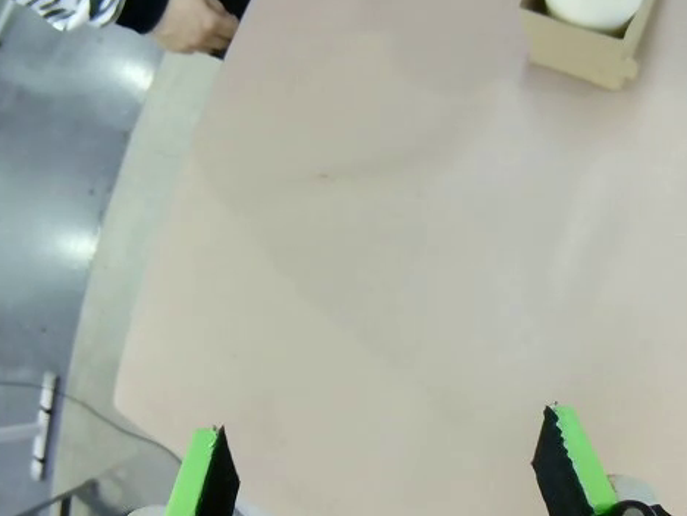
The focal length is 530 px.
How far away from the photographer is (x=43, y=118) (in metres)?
2.08

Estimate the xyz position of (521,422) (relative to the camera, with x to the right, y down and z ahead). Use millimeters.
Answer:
(144, 131, 398)

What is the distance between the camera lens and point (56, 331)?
191.7 cm

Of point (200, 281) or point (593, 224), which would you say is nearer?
point (593, 224)

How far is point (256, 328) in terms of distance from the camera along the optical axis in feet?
1.65

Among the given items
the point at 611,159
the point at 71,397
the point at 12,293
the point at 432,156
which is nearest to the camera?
the point at 611,159

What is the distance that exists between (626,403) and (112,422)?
1825mm

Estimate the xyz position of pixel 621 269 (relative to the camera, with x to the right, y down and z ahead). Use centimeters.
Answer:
(21.8, 0.6, 37.9)

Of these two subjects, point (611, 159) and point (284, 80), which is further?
point (284, 80)

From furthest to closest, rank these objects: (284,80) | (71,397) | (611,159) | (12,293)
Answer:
(12,293) > (71,397) > (284,80) > (611,159)

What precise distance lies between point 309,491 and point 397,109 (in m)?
0.36

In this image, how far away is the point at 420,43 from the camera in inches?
18.29

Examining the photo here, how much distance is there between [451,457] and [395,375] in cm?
8.5

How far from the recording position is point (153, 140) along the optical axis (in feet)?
5.80

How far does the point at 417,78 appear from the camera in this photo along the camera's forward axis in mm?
462

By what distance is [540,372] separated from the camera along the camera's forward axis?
1.300 ft

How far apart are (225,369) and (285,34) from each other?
349 millimetres

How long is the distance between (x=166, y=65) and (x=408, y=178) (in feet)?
5.34

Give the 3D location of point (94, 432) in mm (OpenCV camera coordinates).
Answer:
(-952, 647, 1799)

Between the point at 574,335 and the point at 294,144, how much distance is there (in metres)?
0.31

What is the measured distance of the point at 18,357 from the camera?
2.02 m

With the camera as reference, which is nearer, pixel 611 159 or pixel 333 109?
pixel 611 159

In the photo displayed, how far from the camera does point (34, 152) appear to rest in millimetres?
2082
